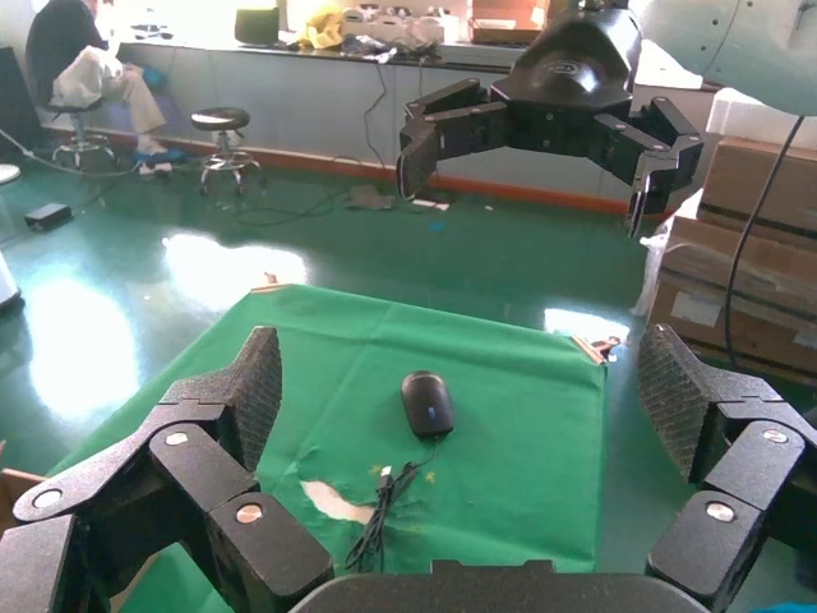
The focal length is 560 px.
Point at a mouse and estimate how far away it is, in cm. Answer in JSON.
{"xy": [428, 402], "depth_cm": 67.3}
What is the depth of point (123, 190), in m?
3.06
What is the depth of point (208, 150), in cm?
360.9
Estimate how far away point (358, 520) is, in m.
0.56
